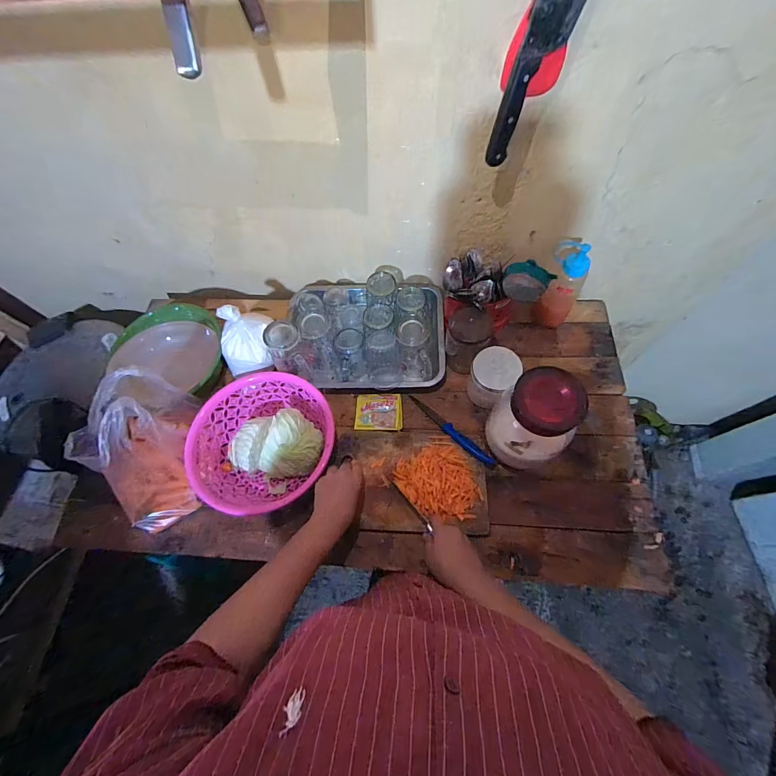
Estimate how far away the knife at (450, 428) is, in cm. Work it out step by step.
Edge pixels: (409, 397), (495, 467)
Real size across the line of sight ≈ 21.4 cm
Size in the image = √((495 - 409)² + (467 - 397)²) = 111 px
Focal length ≈ 360 px
Depth = focal length · real size / size in the image = 360 · 21.4 / 111 = 69.4 cm
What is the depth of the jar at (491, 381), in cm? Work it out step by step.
Edge pixels: (515, 352), (469, 399)
Real size across the line of sight ≈ 12.4 cm
Size in the image = √((515 - 469)² + (399 - 352)²) = 66 px
Depth = focal length · real size / size in the image = 360 · 12.4 / 66 = 67.6 cm
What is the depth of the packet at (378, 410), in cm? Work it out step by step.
Edge pixels: (355, 413), (402, 413)
Real size across the line of sight ≈ 9.6 cm
Size in the image = 402 - 355 = 47 px
Depth = focal length · real size / size in the image = 360 · 9.6 / 47 = 73.5 cm
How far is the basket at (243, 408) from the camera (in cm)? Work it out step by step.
Edge pixels: (185, 444), (334, 444)
Real size across the line of sight ≈ 28.5 cm
Size in the image = 334 - 185 = 149 px
Depth = focal length · real size / size in the image = 360 · 28.5 / 149 = 68.9 cm
